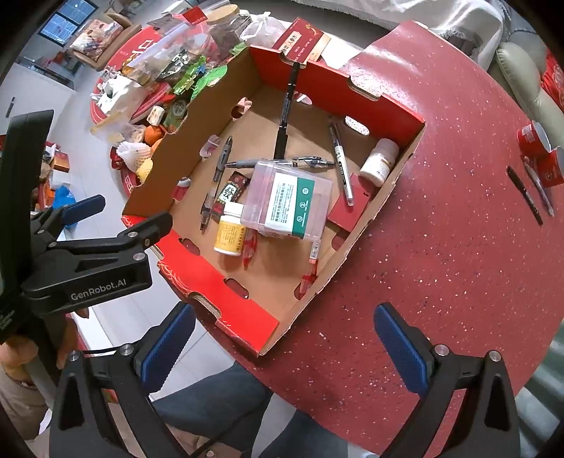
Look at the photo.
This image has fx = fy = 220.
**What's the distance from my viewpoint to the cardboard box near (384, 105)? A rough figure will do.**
182 millimetres

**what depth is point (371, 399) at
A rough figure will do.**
260 millimetres

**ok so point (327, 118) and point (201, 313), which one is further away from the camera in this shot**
point (201, 313)

